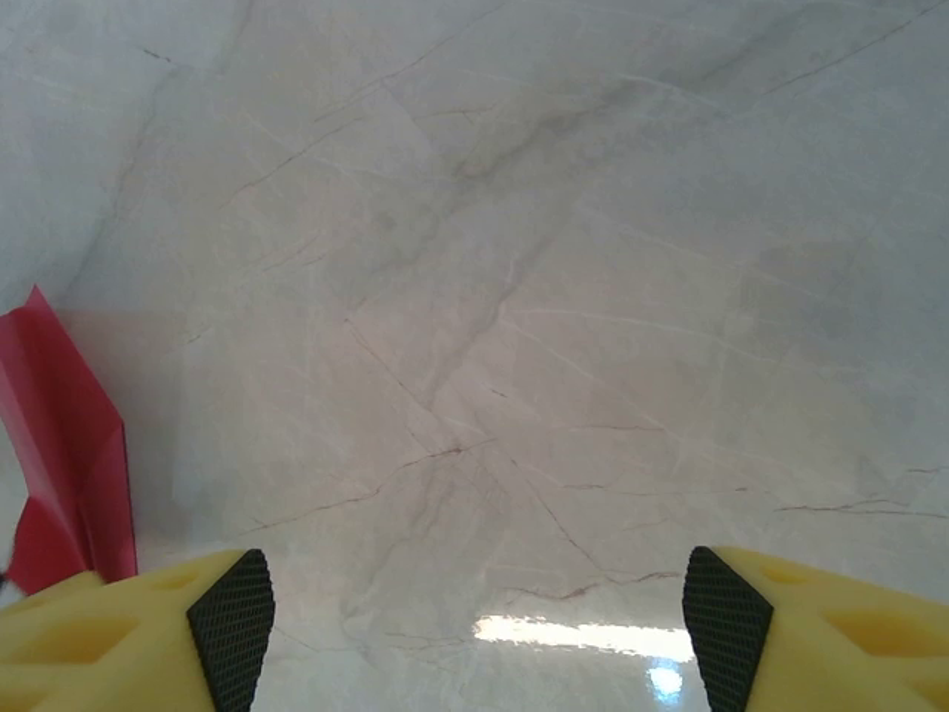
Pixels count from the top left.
[request] Along the approach direction, how far must the gripper still advance to reach the paper at [60, 445], in cm?
[reply] 15.8
[request] Can you see if the paper at [60, 445] is left of the fingertips?
[reply] yes
